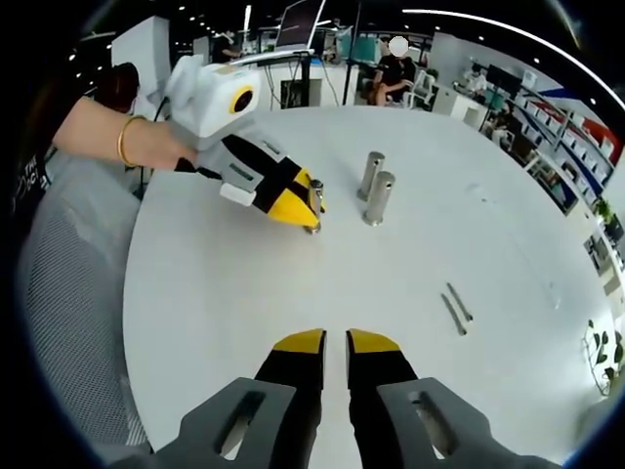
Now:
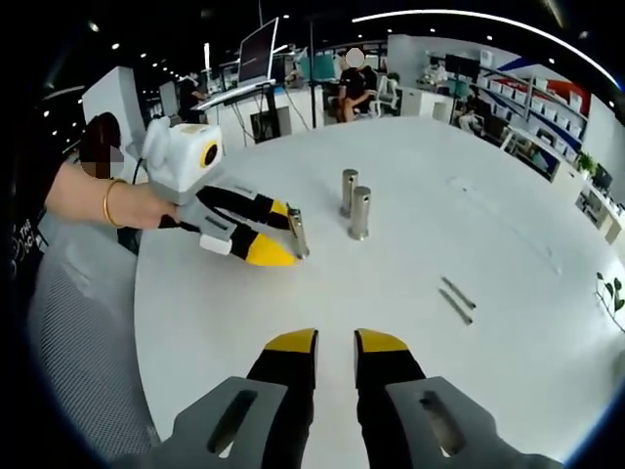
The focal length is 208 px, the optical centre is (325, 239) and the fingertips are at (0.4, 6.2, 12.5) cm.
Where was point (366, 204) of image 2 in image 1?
[387, 190]
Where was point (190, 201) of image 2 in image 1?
[212, 147]
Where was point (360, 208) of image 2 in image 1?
[380, 194]
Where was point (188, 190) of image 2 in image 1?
[211, 136]
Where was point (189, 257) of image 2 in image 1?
[201, 207]
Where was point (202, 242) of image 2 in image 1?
[222, 190]
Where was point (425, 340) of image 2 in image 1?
[418, 342]
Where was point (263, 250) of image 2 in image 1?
[287, 207]
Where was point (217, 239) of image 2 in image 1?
[239, 189]
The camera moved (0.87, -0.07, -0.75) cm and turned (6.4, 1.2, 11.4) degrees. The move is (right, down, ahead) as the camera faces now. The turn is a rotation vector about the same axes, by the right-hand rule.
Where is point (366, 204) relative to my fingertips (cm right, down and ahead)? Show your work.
Same point in image 1: (387, 190)
Lens distortion: small
Corrected for the turn = (387, 190) rotated by (-6.4, -1.2, -11.4) degrees = (373, 204)
Shift in x = 373 - 366 = 7 px, too small to triangulate
Estimated depth: about 21.7 cm
Right of the camera = (x - centre x) * depth / focal length = (366 - 325) * 21.7 / 208 = 4.3 cm
Down from the camera = (y - centre y) * depth / focal length = (204 - 239) * 21.7 / 208 = -3.7 cm
From the fingertips = (right, down, depth) - fingertips = (4.3, -3.7, 21.7) - (0.4, 6.2, 12.5) = (3.9, -9.9, 9.2) cm
Would closing now pinch that exact spot? no
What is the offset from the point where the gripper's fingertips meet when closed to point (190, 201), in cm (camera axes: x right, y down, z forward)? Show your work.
Same point in image 1: (212, 147)
Lens distortion: too large to triangulate
Estimated depth: about 17.1 cm
Right of the camera: about -13.2 cm
Down from the camera: about -3.7 cm
From the fingertips = (right, down, depth) - fingertips = (-13.2, -3.7, 17.1) - (0.4, 6.2, 12.5) = (-13.6, -9.9, 4.6) cm
Would closing now pinch that exact spot? no
